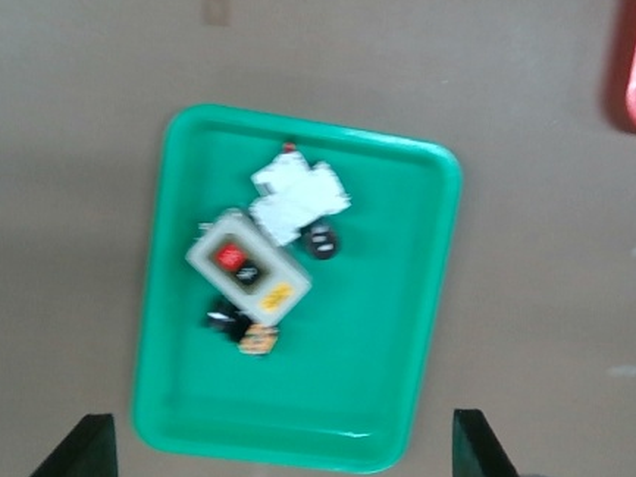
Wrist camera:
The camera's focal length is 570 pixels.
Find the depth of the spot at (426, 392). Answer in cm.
Maybe 58.1 centimeters.
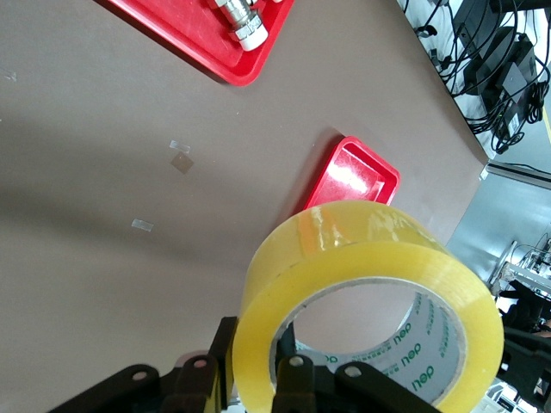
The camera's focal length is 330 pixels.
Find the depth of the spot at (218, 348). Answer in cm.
Maybe 13.1 centimeters.
